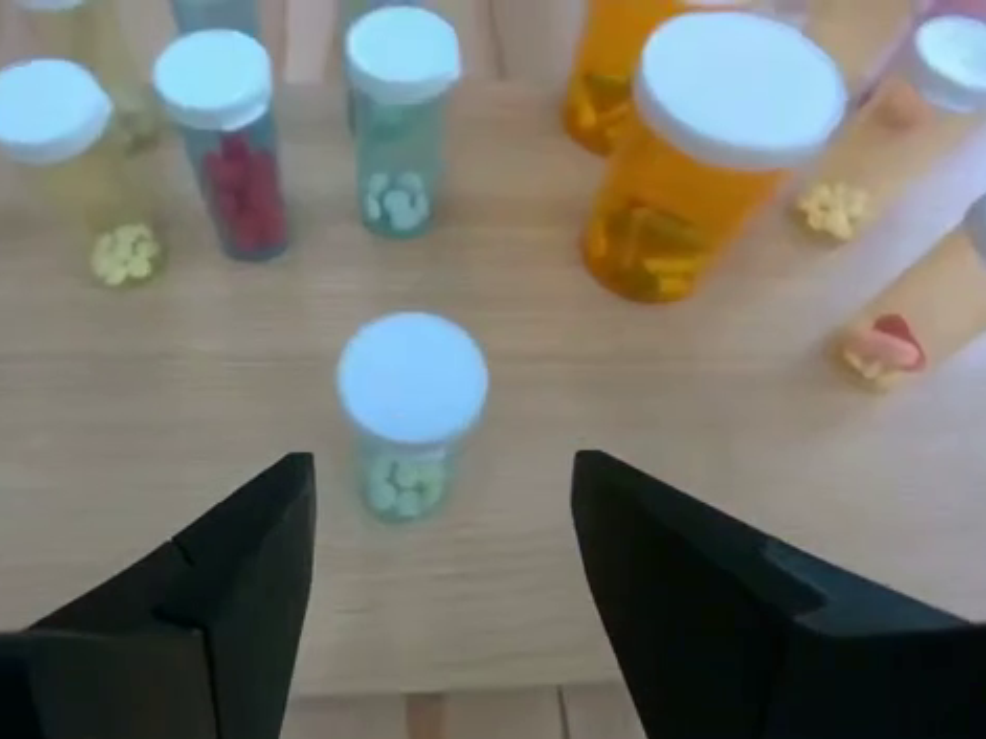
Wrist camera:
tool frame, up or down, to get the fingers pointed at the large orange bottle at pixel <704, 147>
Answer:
up
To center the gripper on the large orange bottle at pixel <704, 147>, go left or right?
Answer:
right
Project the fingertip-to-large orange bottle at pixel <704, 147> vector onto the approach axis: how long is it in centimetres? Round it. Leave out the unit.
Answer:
6
